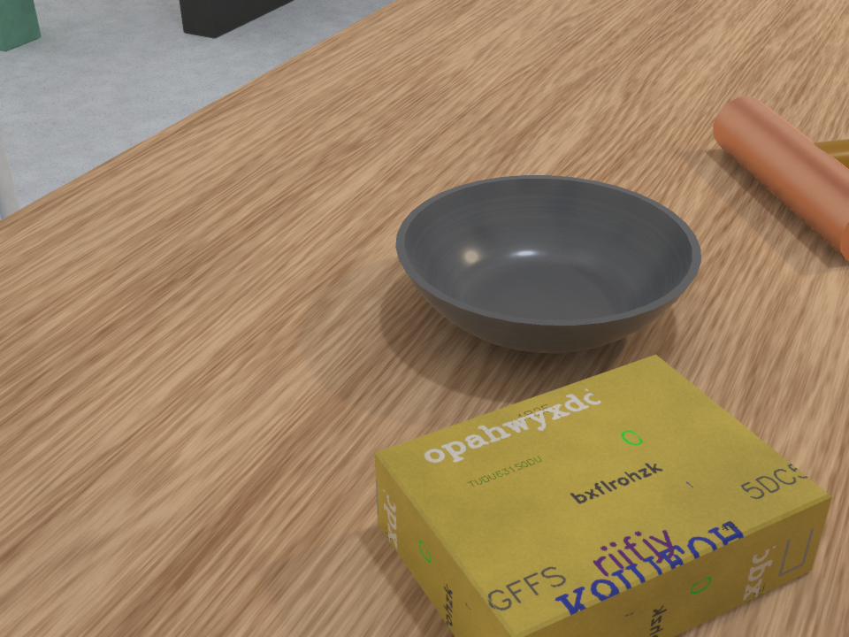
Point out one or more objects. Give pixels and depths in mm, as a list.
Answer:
- box (598, 511): 254 mm

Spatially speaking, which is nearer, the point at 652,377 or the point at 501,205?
the point at 652,377

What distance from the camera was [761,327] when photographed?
37.0cm

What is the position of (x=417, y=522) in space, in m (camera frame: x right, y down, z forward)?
(-0.002, 0.051, 0.258)

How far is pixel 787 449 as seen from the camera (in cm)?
31.5

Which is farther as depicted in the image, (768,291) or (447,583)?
(768,291)

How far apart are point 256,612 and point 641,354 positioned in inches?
6.37

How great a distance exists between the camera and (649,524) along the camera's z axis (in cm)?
25.1

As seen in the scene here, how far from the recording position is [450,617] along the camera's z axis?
256 mm

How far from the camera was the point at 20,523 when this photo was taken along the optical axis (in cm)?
29.2

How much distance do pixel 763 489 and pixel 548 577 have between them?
0.063 meters

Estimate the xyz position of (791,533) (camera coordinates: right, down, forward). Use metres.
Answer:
(0.091, 0.054, 0.259)

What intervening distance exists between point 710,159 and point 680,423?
23.7 cm

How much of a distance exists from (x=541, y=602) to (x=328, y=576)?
2.66 inches

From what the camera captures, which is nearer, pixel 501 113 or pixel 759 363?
pixel 759 363

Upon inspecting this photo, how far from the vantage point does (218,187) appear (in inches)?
18.37

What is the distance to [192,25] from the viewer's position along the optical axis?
2840 millimetres

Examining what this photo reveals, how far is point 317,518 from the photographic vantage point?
29.2 cm
